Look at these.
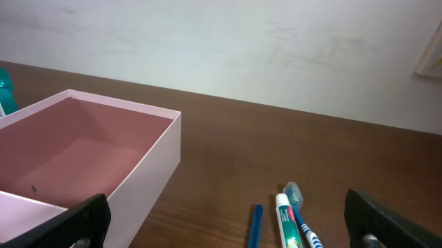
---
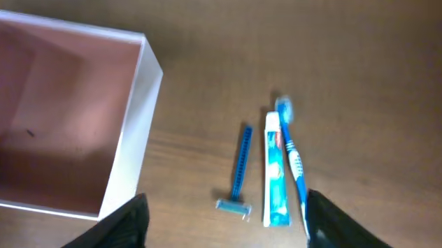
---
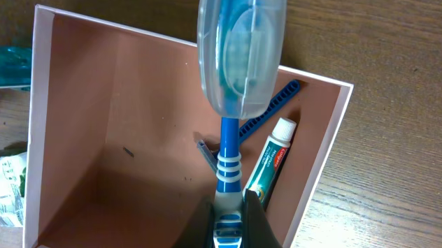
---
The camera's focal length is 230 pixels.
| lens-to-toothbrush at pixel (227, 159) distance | 83 millimetres |
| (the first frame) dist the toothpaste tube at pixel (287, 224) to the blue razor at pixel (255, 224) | 39 millimetres |
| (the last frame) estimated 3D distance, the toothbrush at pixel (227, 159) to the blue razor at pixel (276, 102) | 145 millimetres |
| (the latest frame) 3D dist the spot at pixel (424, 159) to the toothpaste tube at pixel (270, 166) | 146 millimetres |
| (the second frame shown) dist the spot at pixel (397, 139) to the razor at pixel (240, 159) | 232 millimetres |
